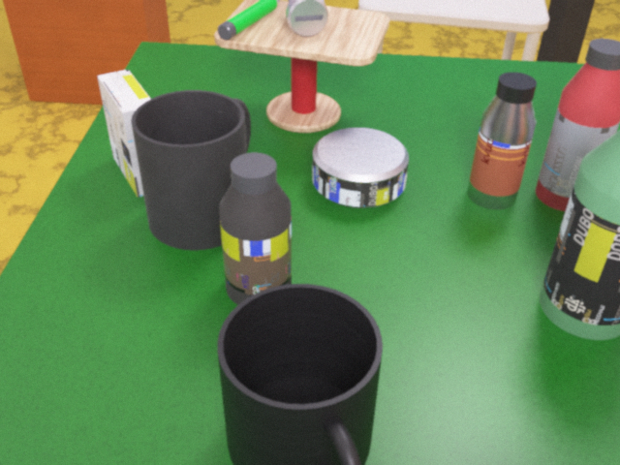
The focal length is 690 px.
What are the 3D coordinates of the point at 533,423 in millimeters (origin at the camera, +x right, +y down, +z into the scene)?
(140, 120, 429)

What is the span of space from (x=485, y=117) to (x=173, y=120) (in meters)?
0.26

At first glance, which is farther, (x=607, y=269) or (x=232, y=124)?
(x=232, y=124)

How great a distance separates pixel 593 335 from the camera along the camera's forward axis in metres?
0.48

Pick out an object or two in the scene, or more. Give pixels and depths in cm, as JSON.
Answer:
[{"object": "bottle", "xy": [255, 228], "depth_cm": 45.4}]

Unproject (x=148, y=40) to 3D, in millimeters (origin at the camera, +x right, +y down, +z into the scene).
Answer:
(-462, -551, 1986)

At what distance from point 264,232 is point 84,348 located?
0.15m

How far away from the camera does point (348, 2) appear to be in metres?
2.82

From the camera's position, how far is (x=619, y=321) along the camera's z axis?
18.63 inches

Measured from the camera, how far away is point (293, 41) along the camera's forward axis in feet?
2.07

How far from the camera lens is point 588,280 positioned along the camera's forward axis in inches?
17.93

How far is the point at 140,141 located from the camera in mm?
503

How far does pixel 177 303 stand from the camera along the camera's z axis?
506 millimetres

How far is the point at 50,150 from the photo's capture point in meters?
1.93

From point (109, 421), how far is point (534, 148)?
1.546ft

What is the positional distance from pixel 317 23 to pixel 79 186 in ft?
0.85
